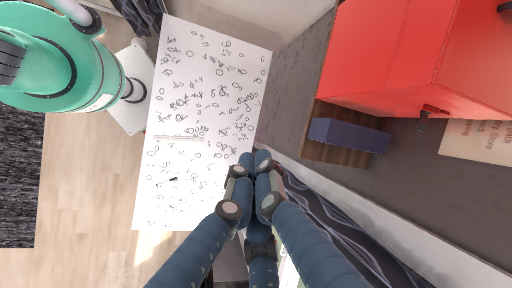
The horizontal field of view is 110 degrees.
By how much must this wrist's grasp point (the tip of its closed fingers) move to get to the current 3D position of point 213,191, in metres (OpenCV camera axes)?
(-0.310, 0.325, 1.143)

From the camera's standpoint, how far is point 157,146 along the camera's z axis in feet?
3.80

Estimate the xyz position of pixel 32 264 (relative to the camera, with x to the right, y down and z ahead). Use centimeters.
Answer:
(-209.5, 113.0, 168.3)

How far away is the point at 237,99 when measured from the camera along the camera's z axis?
1248 mm

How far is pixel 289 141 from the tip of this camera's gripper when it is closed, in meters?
0.98

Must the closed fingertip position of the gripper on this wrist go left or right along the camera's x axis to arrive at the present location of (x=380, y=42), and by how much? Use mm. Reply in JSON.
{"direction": "right", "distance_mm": 224}

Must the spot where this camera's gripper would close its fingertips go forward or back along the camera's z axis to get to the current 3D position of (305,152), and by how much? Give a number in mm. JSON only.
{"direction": "forward", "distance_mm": 344}

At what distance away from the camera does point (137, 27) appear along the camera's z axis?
4.714ft

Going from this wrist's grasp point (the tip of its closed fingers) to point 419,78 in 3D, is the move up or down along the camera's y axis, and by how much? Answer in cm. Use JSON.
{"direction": "up", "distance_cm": 11.3}

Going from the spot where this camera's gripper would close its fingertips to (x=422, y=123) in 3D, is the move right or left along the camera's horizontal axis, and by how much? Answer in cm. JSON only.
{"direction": "right", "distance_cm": 34.3}

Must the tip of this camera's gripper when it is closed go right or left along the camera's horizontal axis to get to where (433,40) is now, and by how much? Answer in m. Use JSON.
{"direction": "right", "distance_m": 0.241}

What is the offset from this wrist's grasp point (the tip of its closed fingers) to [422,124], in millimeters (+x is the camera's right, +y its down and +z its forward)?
(338, -60, 199)

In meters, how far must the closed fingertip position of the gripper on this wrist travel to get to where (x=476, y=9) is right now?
0.35

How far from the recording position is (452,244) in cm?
36.5

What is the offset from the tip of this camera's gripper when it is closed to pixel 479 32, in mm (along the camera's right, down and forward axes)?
(300, -171, 75)

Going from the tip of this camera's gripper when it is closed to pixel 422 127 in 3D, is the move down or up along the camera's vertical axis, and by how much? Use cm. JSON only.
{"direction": "up", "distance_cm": 5.5}

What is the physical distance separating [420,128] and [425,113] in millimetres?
33

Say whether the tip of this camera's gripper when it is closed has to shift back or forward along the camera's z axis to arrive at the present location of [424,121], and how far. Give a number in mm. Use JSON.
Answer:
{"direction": "forward", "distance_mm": 206}
